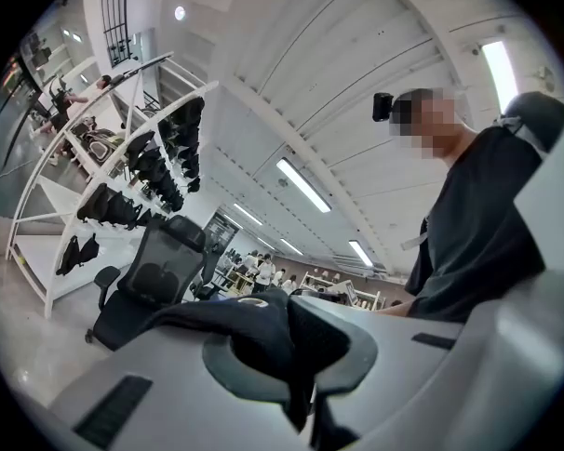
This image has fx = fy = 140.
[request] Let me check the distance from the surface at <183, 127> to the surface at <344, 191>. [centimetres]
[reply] Straight line: 238 cm.
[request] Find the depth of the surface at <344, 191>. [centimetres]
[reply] 232 cm from the camera.
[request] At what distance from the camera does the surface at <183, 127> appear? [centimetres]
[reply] Depth: 81 cm.
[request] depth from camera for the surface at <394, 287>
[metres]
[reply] Depth: 3.25 m.
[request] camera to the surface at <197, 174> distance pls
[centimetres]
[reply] 178 cm or so.
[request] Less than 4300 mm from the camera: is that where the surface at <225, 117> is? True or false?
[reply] true
